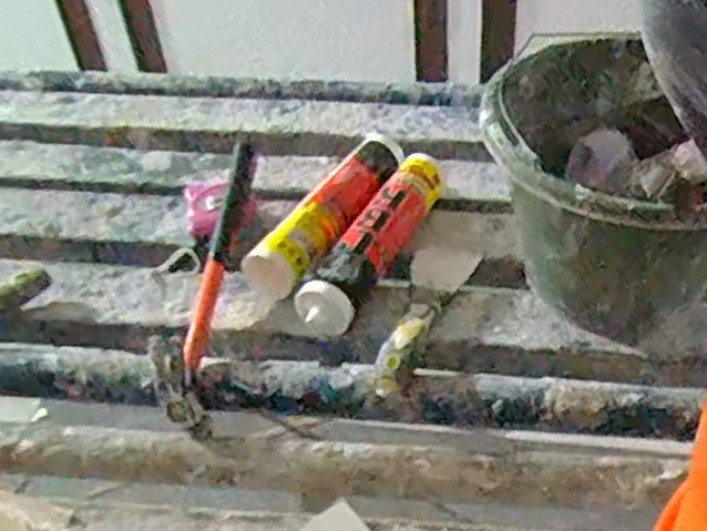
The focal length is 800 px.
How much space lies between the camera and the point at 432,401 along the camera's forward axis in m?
0.635

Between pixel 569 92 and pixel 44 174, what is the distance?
22.65 inches

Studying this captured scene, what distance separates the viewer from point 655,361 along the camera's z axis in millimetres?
649

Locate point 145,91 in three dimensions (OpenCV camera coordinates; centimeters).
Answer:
(-25.5, -21.5, 104.5)

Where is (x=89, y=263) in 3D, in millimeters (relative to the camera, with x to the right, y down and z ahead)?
(-254, -1, 811)

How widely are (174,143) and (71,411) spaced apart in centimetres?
37.6

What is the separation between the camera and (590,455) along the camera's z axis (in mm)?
585

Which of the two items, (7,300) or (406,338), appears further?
(7,300)

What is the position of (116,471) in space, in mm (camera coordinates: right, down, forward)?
(-180, 159, 631)

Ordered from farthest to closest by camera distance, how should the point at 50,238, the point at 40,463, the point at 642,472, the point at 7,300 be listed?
the point at 50,238 > the point at 7,300 > the point at 40,463 > the point at 642,472

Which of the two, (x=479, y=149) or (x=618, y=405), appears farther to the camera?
(x=479, y=149)

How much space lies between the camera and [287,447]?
0.625 meters

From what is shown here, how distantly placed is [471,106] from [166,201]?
1.199 feet

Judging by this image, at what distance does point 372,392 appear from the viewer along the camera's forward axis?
24.88 inches

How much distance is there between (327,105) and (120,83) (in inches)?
10.83

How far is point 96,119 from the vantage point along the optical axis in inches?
40.10

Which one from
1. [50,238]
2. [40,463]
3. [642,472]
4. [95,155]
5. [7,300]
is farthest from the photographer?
[95,155]

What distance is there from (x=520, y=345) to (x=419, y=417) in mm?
113

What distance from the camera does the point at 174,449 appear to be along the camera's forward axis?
635mm

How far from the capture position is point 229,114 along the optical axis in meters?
0.994

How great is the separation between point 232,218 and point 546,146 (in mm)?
302

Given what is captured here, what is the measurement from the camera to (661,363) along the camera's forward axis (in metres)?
0.648
